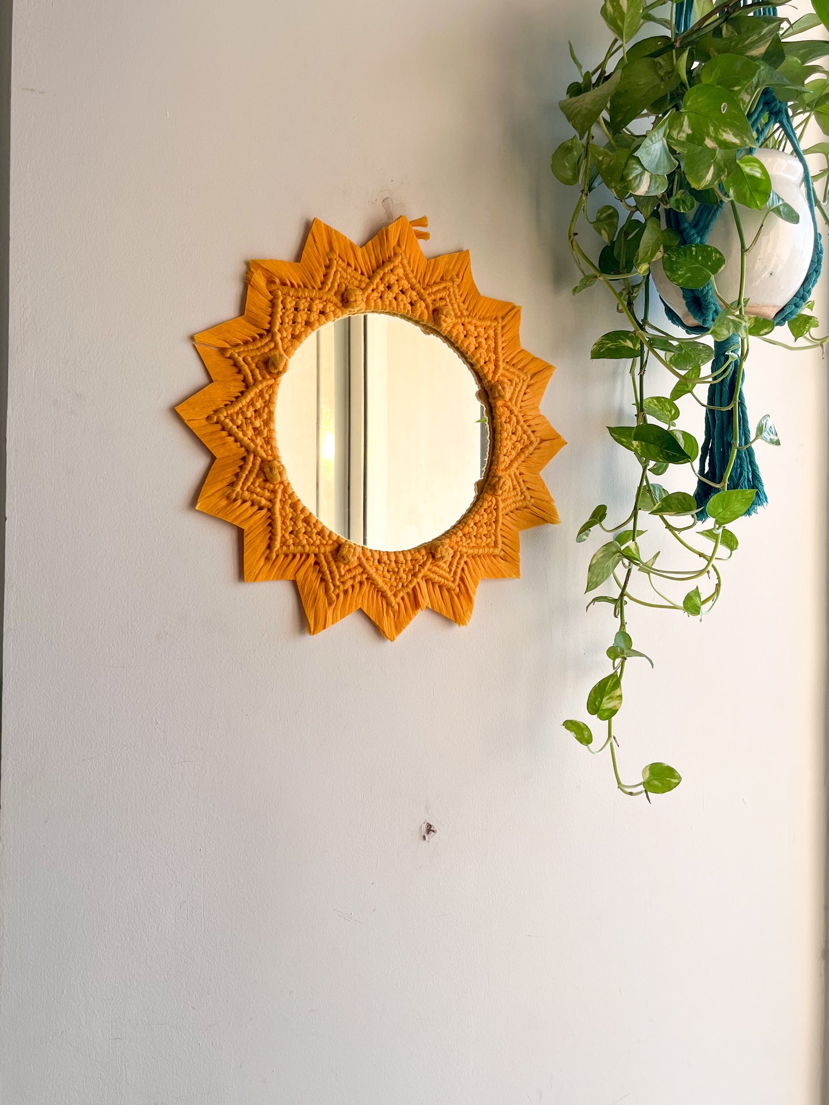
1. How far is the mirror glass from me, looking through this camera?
Looking through the camera, the mirror glass is about 1.079 metres away.
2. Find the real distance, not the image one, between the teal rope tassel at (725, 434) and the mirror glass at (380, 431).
As the crow flies, the teal rope tassel at (725, 434) to the mirror glass at (380, 431) is 0.379 metres.
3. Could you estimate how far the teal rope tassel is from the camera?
From the look of it, the teal rope tassel is 1.193 metres from the camera.
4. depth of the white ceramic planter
The z-distance from the camera to the white ceramic planter is 1.079 metres.
